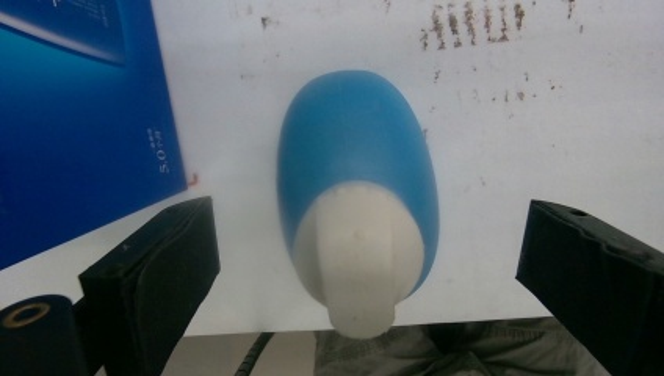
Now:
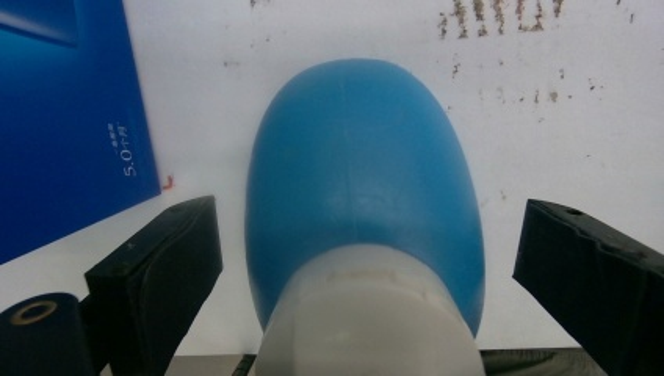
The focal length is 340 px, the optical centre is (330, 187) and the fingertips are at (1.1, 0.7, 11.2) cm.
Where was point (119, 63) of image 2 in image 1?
[154, 78]
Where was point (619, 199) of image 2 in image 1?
[583, 182]
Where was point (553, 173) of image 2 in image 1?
[524, 161]
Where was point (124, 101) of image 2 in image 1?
[158, 109]
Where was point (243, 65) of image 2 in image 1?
[257, 77]
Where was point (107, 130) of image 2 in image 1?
[146, 134]
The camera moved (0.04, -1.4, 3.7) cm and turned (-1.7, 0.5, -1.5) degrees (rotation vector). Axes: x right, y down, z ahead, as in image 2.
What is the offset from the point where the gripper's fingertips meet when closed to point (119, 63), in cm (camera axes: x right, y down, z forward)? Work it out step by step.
Match in image 1: (154, 78)
Lens distortion: small
Corrected for the turn = (154, 78) rotated by (1.7, -0.5, 1.5) degrees = (151, 62)
Disparity in x = 151 - 119 = 32 px
Pixels from centre = 151 - 330 = -179 px
Depth = (focal length * move right - pixels from centre * move ahead) / disparity = (340 * 0.04 - (-179) * 3.7) / 32 = (13.6 - (-662.3)) / 32 = 675.9 / 32 = 21.1 cm
Right of the camera = (x - centre x) * depth / focal length = (119 - 330) * 21.1 / 340 = -13.1 cm
Down from the camera = (y - centre y) * depth / focal length = (63 - 187) * 21.1 / 340 = -7.7 cm
From the fingertips = (right, down, depth) - fingertips = (-13.1, -7.7, 21.1) - (1.1, 0.7, 11.2) = (-14.2, -8.4, 9.9) cm
Between the fingers? no
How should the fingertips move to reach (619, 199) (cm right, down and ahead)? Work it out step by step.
Match in image 1: (583, 182)
Lens distortion: small
Corrected for the turn = (583, 182) rotated by (1.7, -0.5, 1.5) degrees = (579, 179)
Disparity in x = 579 - 619 = -40 px
Pixels from centre = 579 - 330 = 249 px
Depth = (focal length * move right - pixels from centre * move ahead) / disparity = (340 * 0.04 - 249 * 3.7) / (-40) = (13.6 - 921.3) / (-40) = -907.7 / (-40) = 22.7 cm
Right of the camera: about 19.5 cm
Down from the camera: about 0.8 cm
From the fingertips = (right, down, depth) - fingertips = (19.5, 0.8, 22.7) - (1.1, 0.7, 11.2) = (18.4, 0.1, 11.5) cm
Between the fingers? no
